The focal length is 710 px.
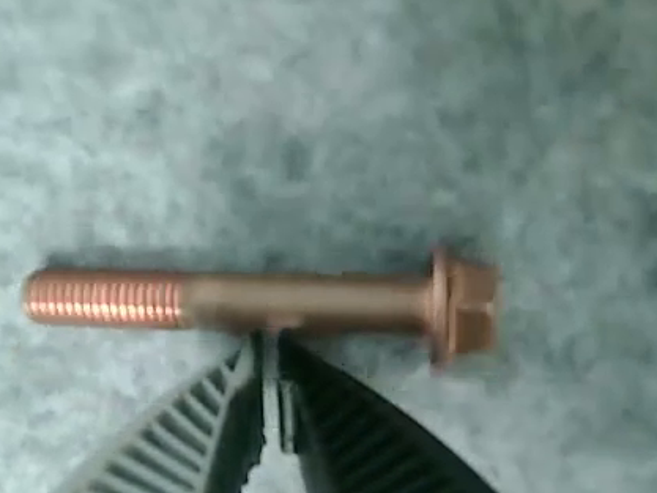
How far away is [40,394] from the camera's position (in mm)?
137

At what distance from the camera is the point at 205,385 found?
11.1cm

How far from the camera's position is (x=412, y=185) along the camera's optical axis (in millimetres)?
125

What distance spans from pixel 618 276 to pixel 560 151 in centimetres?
2.5

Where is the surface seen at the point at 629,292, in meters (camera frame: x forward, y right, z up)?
(0.126, 0.054, -0.008)

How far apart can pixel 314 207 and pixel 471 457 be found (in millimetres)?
56

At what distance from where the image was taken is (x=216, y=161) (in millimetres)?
127

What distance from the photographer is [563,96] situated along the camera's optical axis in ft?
0.396

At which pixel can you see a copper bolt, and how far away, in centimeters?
(265, 298), 12.4 centimeters

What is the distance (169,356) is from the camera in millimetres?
134

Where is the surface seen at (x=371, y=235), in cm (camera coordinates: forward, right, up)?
(12.7, 0.8, 0.2)

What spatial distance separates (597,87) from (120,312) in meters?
0.090

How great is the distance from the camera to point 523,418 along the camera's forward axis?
0.131m

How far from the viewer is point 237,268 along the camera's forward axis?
130 millimetres

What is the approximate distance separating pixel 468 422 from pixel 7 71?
0.341 feet
